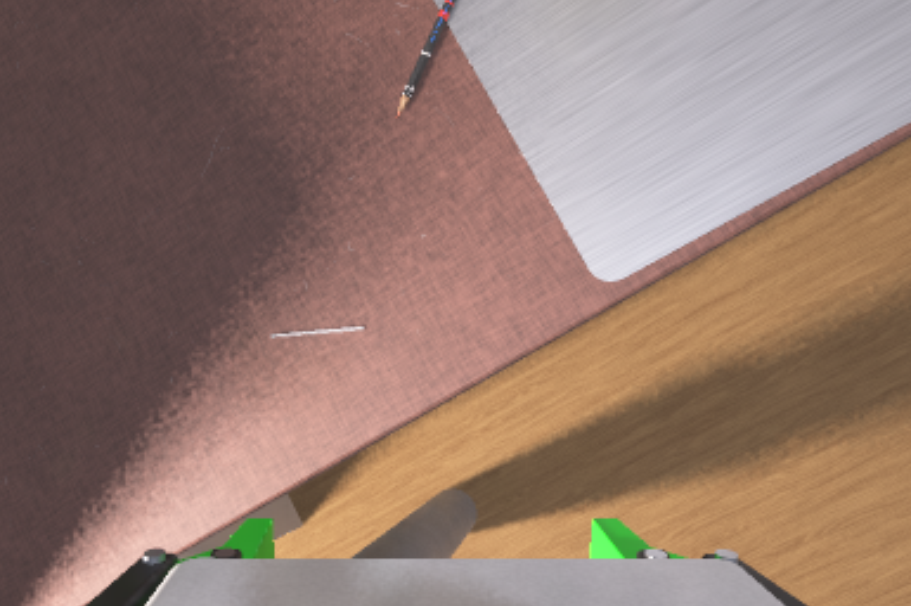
Relative to where the gripper currently aims, the pencil lies 0.8 inches to the right and 9.2 inches up.
The gap from the gripper tips to the driver bit is around 12.9 inches.
With respect to the fingers, the point at [150, 358] is located on the left.
Seen from the wrist camera, the point at [557, 91] is offset from the fingertips by 4.0 inches to the right.
The forward distance from the fingertips along the gripper's pointing direction to the pencil is 13.2 inches.
To point right at the point at [377, 332], I need to shift 0.9 inches to the left and 0.8 inches up.
